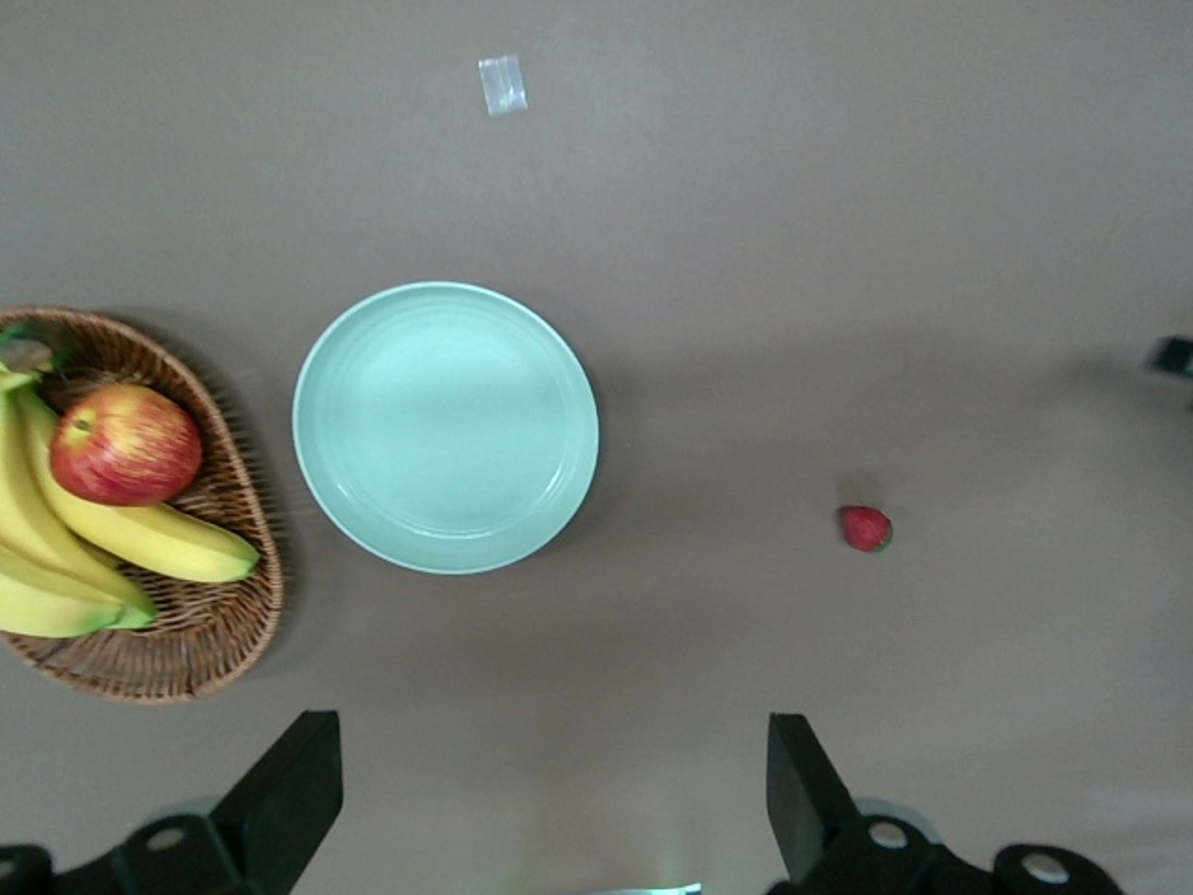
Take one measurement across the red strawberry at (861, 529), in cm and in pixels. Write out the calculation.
True size ≈ 3.3 cm
Opposite edges: (843, 529), (891, 529)
Size in the image = 891 − 843 = 48 px
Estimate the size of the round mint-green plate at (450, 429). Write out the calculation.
True size ≈ 19.8 cm
Opposite edges: (293, 427), (597, 427)
Size in the image = 597 − 293 = 304 px
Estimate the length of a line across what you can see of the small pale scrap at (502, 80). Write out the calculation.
True size ≈ 3.0 cm
Opposite edges: (498, 59), (508, 112)
Size in the image = √((508 − 498)² + (112 − 59)²) = 54 px
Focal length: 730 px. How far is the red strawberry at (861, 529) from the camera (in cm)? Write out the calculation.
Distance from the camera = focal length × true size / size in the image = 730 × 3.3 / 48 = 50.2 cm
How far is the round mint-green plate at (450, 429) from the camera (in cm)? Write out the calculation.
Distance from the camera = focal length × true size / size in the image = 730 × 19.8 / 304 = 47.5 cm
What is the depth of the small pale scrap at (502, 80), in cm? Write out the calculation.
Distance from the camera = focal length × true size / size in the image = 730 × 3.0 / 54 = 40.6 cm
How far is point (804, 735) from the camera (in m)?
0.136
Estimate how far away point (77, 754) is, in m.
0.560
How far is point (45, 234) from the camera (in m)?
0.448
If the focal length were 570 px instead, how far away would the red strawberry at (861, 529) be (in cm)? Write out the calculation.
Distance from the camera = focal length × true size / size in the image = 570 × 3.3 / 48 = 39.2 cm
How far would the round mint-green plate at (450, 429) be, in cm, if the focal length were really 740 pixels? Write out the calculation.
Distance from the camera = focal length × true size / size in the image = 740 × 19.8 / 304 = 48.2 cm
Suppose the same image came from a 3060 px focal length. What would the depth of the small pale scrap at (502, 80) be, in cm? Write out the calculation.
Distance from the camera = focal length × true size / size in the image = 3060 × 3.0 / 54 = 170.0 cm
